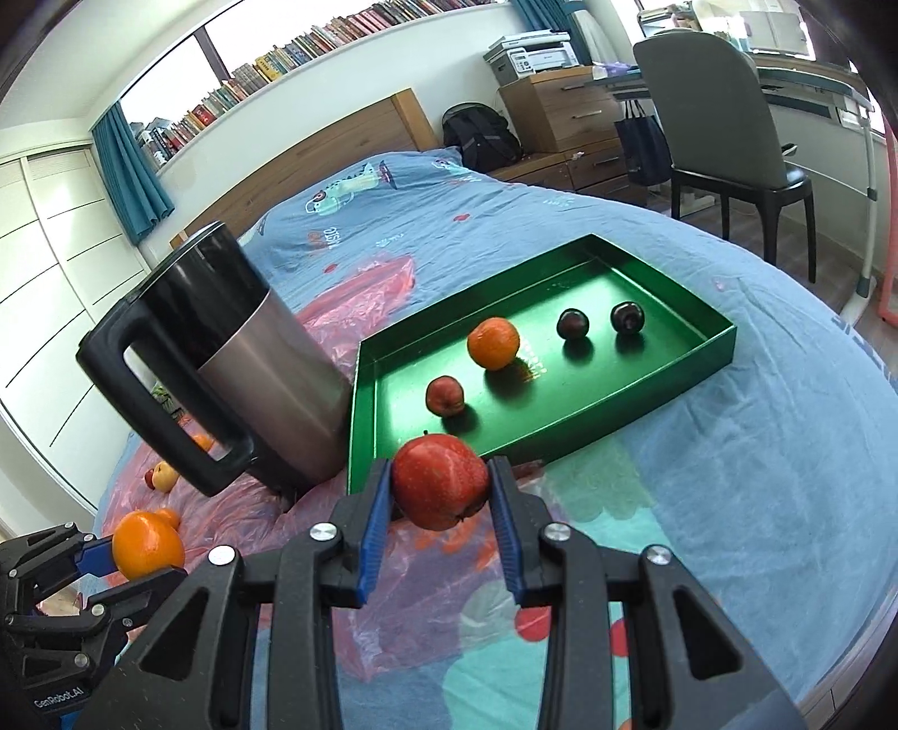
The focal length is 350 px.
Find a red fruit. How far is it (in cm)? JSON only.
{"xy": [441, 482], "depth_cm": 10.5}
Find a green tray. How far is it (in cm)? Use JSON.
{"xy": [562, 396], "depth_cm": 24.8}
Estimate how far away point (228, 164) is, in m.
1.345
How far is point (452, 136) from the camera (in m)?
1.432
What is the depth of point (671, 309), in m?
0.248
